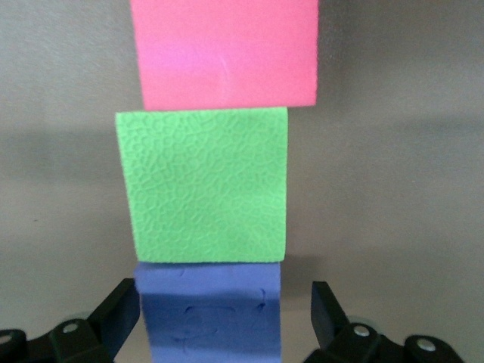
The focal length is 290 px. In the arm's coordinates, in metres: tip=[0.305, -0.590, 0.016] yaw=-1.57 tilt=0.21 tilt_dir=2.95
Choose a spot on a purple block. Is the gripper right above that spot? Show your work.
Purple block: at (212, 313)
Where the gripper would land: (225, 295)
Offset right in the image: about -0.001 m
Offset up in the image: about 0.020 m (measured in the arm's xy plane; from this camera angle, the point appears below the landing spot)
Image right, in the arm's axes = (cos(yaw), sin(yaw)) = (cos(-1.57), sin(-1.57)) = (0.001, -1.000)
Image up, in the arm's axes = (-sin(yaw), cos(yaw)) = (1.000, 0.001)
Move = offset right * image right + offset up * image up = -0.001 * (0.001, -1.000) + 0.020 * (1.000, 0.001) = (0.020, 0.001) m
Target = tip + move = (0.305, -0.590) + (0.020, 0.001) = (0.325, -0.589) m
Distance to move = sqrt(0.020^2 + 0.001^2) = 0.02002 m
Lined up (within 0.02 m)? 0.02002 >= 0.02, so no
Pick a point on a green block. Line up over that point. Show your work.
Green block: at (206, 170)
Where the gripper would land: (225, 295)
Offset right in the image: about 0.000 m
Offset up in the image: about 0.081 m
Image right, in the arm's axes = (cos(yaw), sin(yaw)) = (cos(-1.57), sin(-1.57)) = (0.001, -1.000)
Image up, in the arm's axes = (-sin(yaw), cos(yaw)) = (1.000, 0.001)
Move = offset right * image right + offset up * image up = 0.000 * (0.001, -1.000) + 0.081 * (1.000, 0.001) = (0.081, 0.000) m
Target = tip + move = (0.305, -0.590) + (0.081, 0.000) = (0.386, -0.590) m
Distance to move = sqrt(0.081^2 + 0.000^2) = 0.081 m
Lined up before moving (within 0.02 m)? 0.081 >= 0.02, so no
